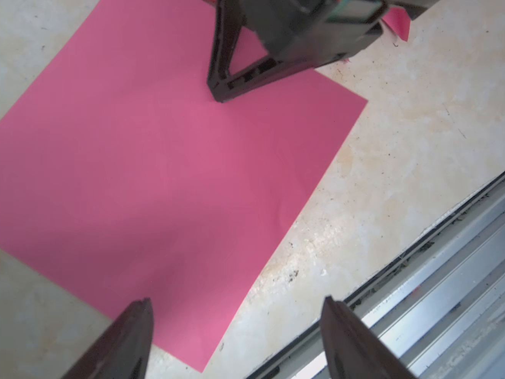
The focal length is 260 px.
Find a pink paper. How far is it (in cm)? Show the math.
Location: (141, 188)
Edge pixels: (33, 82), (283, 236)
Span in the image = √((283 - 33)² + (236 - 82)²) = 294 px
True span ≈ 18.9 cm
Distance from the camera = focal length · true span / span in the image = 260 · 18.9 / 294 = 16.7 cm
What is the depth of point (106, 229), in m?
0.159
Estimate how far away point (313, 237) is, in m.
0.186
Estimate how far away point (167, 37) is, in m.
0.181
